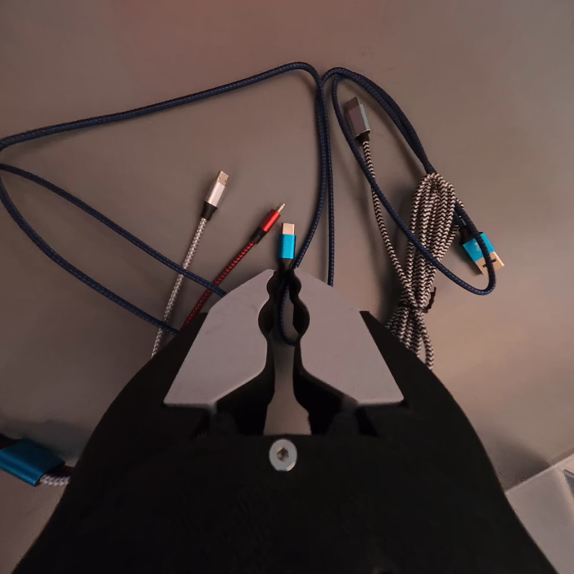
Q1. distance from camera to the spot at pixel (79,359)? [inches] Answer in JSON.
A1. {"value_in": 5.3}

Q2. Do you think the spot at pixel (483,48) or the spot at pixel (140,287) is closer to the camera? Answer in JSON.
A2. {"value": "spot at pixel (140,287)"}

Q3. What depth would a depth sensor at the camera report for the spot at pixel (202,23)? [inches] Answer in JSON.
A3. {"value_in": 5.9}

Q4. Could you estimate how far the spot at pixel (375,395) is from the camera? [inches] Answer in JSON.
A4. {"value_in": 2.6}

